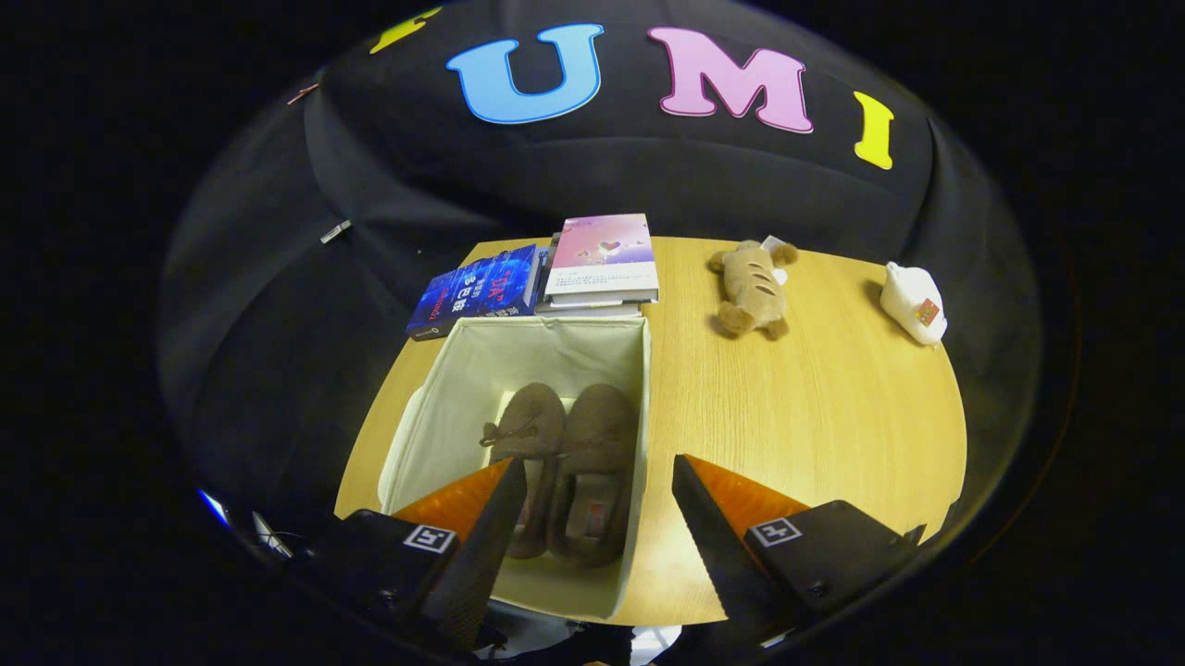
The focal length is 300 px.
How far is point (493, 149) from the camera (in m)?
0.53
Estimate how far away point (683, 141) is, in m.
0.48
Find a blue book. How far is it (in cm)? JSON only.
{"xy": [477, 288], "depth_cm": 52.3}
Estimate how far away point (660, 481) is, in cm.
31.2
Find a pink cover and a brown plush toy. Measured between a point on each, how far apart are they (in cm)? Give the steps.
Pink cover: pixel (602, 259), depth ≈ 44.4 cm
Brown plush toy: pixel (753, 288), depth ≈ 41.7 cm
Offset in the image plane ≈ 23.6 cm
Depth offset = 44.4 - 41.7 = 2.7 cm
Straight-line distance = sqrt(offset in the image plane^2 + depth offset^2) = sqrt(23.6^2 + 2.7^2) = 23.8 cm
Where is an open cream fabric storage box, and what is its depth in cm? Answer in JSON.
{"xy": [443, 408], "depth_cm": 25.8}
